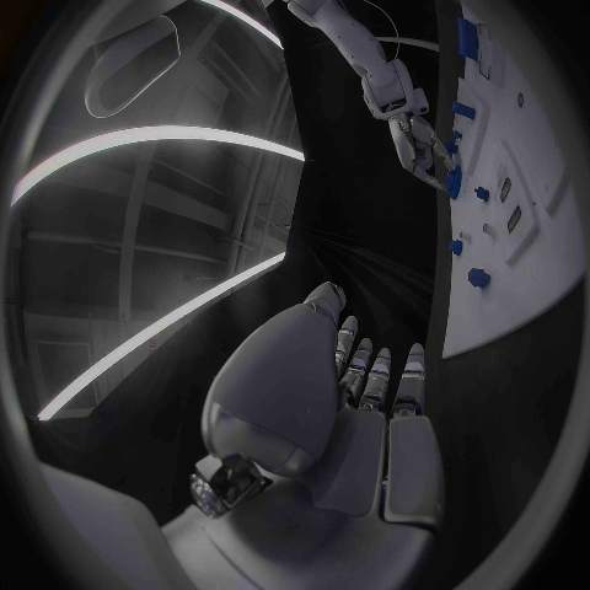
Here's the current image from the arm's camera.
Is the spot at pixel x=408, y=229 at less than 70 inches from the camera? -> yes
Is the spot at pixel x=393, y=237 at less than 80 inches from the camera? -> yes
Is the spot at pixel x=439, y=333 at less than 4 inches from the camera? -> no
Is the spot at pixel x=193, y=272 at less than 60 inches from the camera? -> no
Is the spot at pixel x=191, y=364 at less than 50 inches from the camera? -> yes
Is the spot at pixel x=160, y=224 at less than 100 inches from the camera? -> yes
